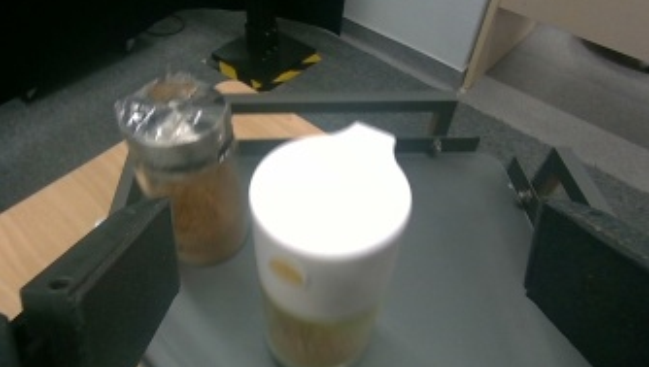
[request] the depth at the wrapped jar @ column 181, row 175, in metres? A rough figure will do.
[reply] 0.25 metres
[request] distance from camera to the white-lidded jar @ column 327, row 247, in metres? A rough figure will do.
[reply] 0.16 metres
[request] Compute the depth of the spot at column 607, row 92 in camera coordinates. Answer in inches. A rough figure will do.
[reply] 70 inches
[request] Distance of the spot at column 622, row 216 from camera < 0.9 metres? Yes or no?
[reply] No
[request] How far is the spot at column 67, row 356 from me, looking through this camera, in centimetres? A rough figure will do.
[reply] 6 centimetres
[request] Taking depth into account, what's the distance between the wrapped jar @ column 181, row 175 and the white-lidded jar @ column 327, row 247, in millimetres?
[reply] 122 millimetres
